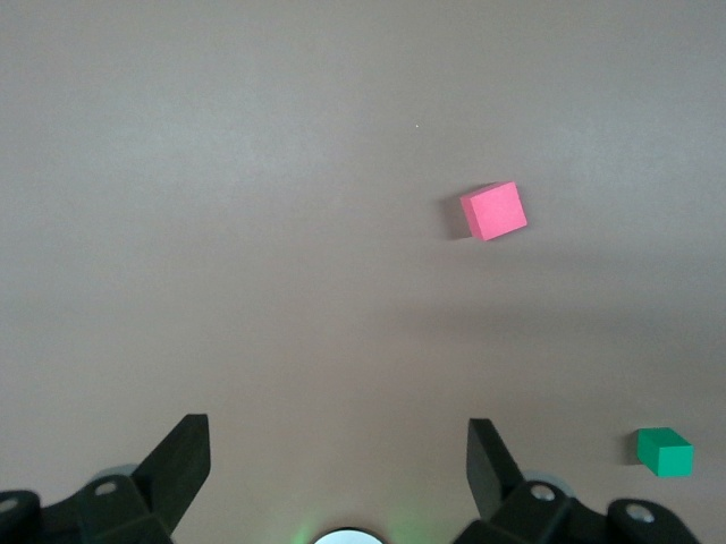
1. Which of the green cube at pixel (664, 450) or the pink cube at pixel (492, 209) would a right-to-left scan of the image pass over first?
the green cube
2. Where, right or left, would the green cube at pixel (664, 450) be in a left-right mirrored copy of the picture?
left
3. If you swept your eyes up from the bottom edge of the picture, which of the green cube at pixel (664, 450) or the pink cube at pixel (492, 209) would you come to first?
the green cube
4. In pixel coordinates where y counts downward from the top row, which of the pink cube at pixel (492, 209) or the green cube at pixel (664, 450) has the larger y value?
the green cube
